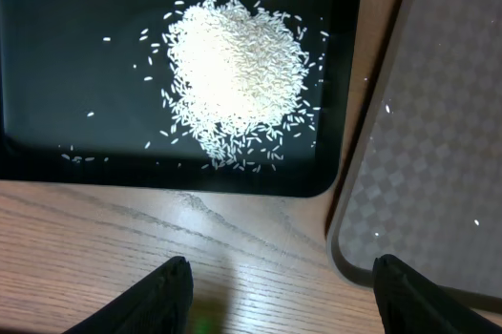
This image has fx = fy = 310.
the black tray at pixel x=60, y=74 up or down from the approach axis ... up
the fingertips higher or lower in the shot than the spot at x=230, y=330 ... higher
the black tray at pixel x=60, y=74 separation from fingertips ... 10 inches
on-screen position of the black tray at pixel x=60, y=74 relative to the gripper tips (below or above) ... above
